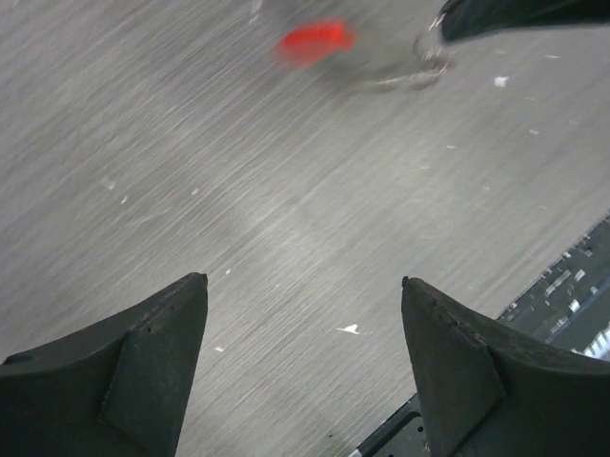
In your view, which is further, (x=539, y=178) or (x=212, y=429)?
(x=539, y=178)

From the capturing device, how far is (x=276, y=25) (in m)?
0.346

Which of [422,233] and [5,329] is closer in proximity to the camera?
[5,329]

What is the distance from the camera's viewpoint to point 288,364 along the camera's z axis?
376mm

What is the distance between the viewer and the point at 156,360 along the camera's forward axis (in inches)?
3.94

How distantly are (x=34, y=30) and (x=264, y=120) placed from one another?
0.182 m

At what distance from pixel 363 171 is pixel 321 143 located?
4.7 cm

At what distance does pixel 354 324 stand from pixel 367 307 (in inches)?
0.80

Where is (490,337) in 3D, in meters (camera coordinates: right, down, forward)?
(0.039, 0.023, 0.085)

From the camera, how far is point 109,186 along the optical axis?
1.082 ft

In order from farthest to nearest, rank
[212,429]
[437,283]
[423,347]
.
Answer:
[437,283] > [212,429] > [423,347]

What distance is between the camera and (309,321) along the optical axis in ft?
1.235

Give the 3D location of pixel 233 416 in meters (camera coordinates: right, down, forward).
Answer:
(-0.065, 0.170, 0.370)

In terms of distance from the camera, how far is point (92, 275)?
333 millimetres

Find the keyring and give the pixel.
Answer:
(401, 71)

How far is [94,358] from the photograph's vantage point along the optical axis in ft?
0.241

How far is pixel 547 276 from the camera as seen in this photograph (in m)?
0.429

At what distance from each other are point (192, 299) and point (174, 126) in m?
0.241
